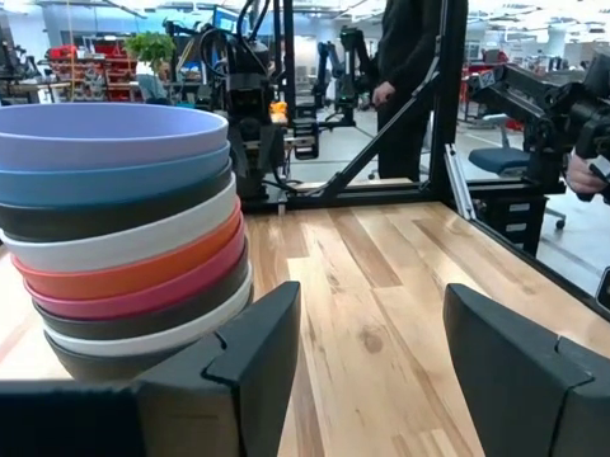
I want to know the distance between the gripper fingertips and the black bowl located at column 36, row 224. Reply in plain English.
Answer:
Distance from the claw tips to the black bowl located at column 36, row 224 is estimated at 19.9 cm.
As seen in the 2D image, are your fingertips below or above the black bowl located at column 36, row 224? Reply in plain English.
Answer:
The fingertips appear below the black bowl located at column 36, row 224 in the 2D image.
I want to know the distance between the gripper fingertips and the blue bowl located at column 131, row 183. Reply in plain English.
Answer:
Distance from the claw tips to the blue bowl located at column 131, row 183 is estimated at 17.0 cm.
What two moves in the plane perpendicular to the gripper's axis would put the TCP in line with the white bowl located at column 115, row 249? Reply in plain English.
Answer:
Aligning the claw with the white bowl located at column 115, row 249 in the gripper frame takes 13.5 cm left and 3.0 cm down.
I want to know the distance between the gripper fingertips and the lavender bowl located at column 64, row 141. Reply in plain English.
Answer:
Distance from the claw tips to the lavender bowl located at column 64, row 141 is estimated at 18.1 cm.
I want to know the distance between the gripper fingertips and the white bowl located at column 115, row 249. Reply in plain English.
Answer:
Distance from the claw tips to the white bowl located at column 115, row 249 is estimated at 17.7 cm.
